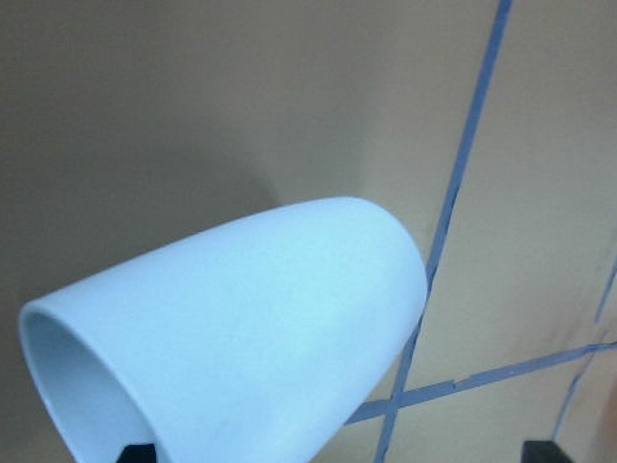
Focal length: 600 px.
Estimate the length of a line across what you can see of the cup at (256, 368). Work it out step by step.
Actual span: about 7.3 cm
Edges: (141, 256), (329, 439)
Span in the image = sqrt((329 - 141)^2 + (439 - 256)^2) = 262 px
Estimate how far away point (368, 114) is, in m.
0.230
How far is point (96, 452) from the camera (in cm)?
17.1
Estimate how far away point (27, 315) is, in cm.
14.3
